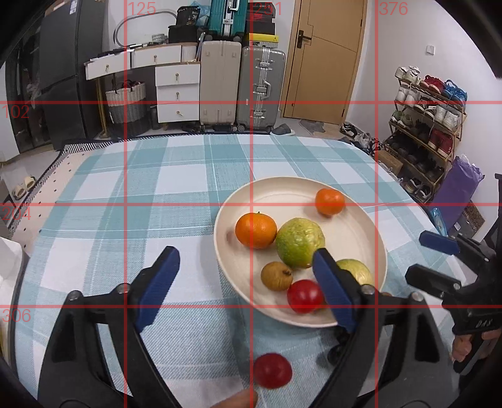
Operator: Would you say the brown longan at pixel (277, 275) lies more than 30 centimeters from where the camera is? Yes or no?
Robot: No.
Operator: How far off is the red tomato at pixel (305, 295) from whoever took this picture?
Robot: 14.6 centimeters.
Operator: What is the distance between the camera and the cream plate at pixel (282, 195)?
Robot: 27.6 centimeters.
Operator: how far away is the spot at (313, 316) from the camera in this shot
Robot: 15.1 centimeters.
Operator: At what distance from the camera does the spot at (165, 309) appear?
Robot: 15.2 centimeters.
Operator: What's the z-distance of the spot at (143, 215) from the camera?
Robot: 23.9 centimeters.
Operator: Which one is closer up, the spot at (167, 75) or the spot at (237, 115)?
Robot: The spot at (167, 75).
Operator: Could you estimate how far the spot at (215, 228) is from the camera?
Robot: 19.8 centimeters.
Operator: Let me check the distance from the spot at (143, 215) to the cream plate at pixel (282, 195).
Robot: 20.0 centimeters.
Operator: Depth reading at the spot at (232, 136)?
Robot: 45.7 centimeters.
